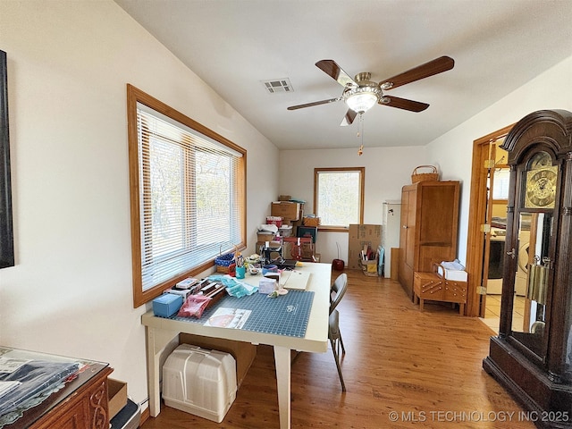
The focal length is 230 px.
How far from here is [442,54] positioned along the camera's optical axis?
1.65 metres

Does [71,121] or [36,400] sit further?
[71,121]

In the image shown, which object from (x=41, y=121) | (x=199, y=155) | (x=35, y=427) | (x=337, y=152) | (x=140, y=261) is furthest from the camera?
(x=337, y=152)

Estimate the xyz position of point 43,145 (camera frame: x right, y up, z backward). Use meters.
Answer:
(-1.00, 0.29, -0.97)

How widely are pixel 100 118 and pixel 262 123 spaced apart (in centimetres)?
221

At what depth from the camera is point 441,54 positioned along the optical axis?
1.65 metres

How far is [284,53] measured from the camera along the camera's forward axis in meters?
1.64

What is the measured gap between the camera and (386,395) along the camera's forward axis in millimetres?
1705

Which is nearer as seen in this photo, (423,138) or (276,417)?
(276,417)

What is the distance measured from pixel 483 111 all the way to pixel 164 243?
3542 mm

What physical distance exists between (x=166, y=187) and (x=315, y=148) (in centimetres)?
353

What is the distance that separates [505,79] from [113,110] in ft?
9.66

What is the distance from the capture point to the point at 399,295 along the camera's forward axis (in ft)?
11.5

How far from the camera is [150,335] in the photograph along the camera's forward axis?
149 cm

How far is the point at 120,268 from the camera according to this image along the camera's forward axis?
133 cm

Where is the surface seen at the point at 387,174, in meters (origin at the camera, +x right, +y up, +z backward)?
(1.97, 0.77, -4.54)

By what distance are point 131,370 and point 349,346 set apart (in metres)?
1.81

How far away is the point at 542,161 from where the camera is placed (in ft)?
5.40

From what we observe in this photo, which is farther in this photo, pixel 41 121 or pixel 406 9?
pixel 406 9

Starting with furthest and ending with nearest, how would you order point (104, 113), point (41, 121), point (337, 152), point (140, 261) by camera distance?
point (337, 152), point (140, 261), point (104, 113), point (41, 121)

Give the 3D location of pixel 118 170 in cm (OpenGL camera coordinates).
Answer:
(-93, 25, -130)

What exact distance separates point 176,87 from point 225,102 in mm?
779

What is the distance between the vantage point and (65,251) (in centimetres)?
106
